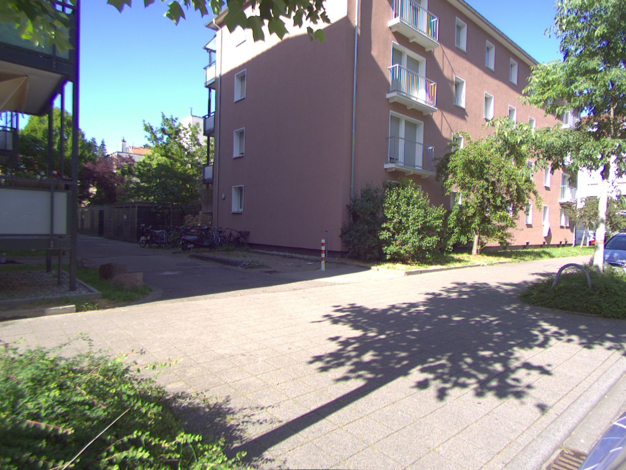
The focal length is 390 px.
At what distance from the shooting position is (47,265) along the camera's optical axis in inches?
409

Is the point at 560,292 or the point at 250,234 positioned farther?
the point at 250,234

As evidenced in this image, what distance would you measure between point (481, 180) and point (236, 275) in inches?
415

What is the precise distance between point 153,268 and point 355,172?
7.72m

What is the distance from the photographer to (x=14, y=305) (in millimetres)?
5761

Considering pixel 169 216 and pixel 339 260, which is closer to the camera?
pixel 339 260

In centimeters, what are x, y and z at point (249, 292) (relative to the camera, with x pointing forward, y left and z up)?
(790, 129, -112)

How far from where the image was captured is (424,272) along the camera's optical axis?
471 inches

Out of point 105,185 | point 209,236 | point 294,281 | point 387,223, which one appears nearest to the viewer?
point 294,281

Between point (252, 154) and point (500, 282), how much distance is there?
41.6ft

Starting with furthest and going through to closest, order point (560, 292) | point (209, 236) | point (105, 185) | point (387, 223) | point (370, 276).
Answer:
1. point (105, 185)
2. point (209, 236)
3. point (387, 223)
4. point (370, 276)
5. point (560, 292)

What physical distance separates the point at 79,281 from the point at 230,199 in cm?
1289

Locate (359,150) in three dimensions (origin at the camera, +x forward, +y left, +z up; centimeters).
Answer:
(1473, -178, 310)

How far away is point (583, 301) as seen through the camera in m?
7.22

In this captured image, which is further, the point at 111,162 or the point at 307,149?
the point at 111,162

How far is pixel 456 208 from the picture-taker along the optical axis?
1641 cm

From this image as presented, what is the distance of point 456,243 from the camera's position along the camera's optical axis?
66.0 ft

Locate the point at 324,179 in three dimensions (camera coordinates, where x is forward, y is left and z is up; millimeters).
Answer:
(14989, -448, 2044)

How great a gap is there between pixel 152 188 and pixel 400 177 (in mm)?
18014

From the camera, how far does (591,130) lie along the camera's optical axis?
9.08 m

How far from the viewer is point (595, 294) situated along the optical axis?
7021 mm

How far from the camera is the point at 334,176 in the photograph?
47.8ft

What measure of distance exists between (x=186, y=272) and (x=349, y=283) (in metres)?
4.54
